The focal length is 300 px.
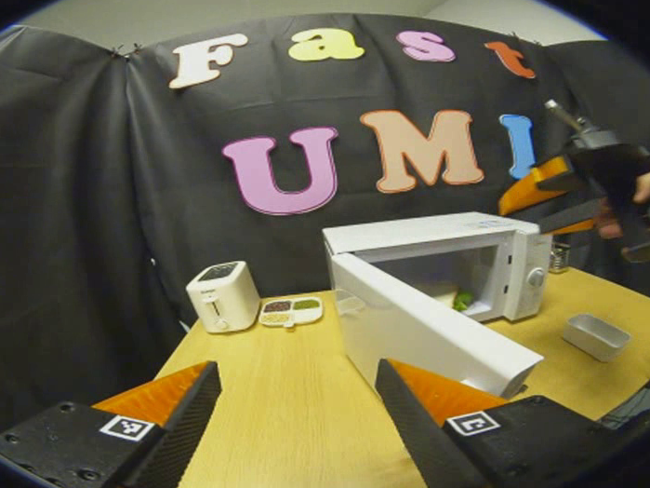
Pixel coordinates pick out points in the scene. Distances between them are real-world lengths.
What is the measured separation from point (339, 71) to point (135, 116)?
63.7cm

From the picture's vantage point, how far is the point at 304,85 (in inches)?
28.99

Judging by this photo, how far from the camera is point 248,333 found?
68.3cm

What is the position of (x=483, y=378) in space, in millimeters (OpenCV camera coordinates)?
(103, 94, 151)

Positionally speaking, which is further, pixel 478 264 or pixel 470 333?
pixel 478 264

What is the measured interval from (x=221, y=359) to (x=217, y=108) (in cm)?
75.2

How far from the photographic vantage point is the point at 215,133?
74.8 centimetres

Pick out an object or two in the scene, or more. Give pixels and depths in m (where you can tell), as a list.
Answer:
- white microwave oven (444, 264): 0.642 m
- white tray (595, 335)
- divided dish (292, 311): 0.765 m
- small white toaster (223, 295): 0.652 m
- wooden table (277, 409): 0.403 m

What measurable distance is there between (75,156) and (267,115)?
0.548 meters

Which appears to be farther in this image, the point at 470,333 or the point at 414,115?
the point at 414,115

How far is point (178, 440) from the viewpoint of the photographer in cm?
7.4

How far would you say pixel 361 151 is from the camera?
2.582 ft

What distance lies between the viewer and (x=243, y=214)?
0.811m

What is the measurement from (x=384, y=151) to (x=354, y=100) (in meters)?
0.190

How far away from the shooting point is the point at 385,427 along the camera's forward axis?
334 mm

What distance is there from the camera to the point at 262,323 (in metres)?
0.714

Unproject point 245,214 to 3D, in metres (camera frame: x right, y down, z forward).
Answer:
(-0.224, -0.095, 0.811)
